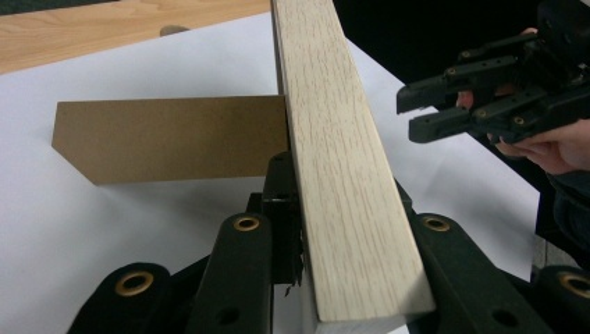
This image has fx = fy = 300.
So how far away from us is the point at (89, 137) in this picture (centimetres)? The point at (89, 137) sits about 20.7 centimetres away.
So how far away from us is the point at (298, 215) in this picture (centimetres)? The point at (298, 215) sits about 8.3 centimetres away.
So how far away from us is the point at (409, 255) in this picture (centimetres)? The point at (409, 255) sits about 6.6 centimetres away.
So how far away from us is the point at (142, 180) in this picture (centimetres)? The point at (142, 180) sits about 22.2 centimetres away.
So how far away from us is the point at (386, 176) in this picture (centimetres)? The point at (386, 176) sits about 7.9 centimetres away.
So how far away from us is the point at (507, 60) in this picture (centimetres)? The point at (507, 60) sits about 22.8 centimetres away.
